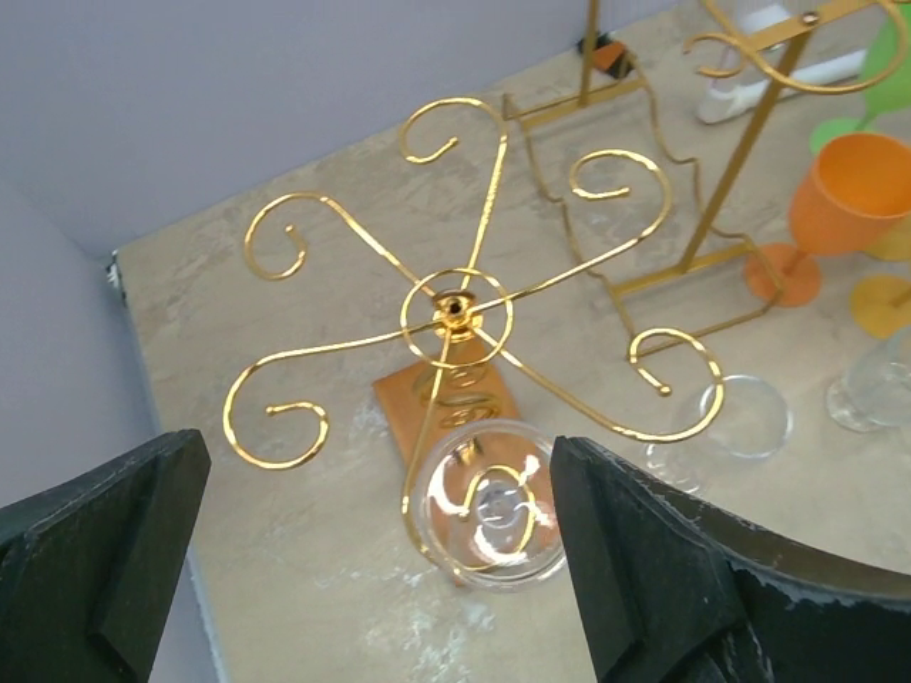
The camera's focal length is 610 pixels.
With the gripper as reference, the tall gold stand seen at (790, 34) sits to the right.
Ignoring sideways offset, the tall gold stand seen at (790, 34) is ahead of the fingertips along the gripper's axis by twenty-seven centimetres.
